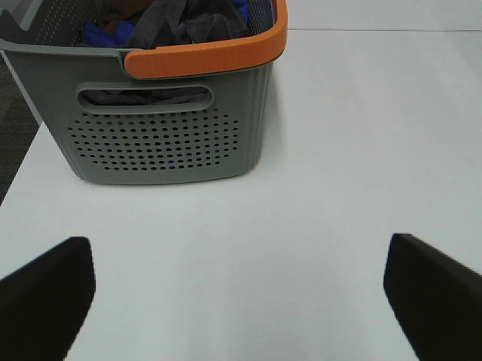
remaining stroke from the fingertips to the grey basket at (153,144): 10 inches
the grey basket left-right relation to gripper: left
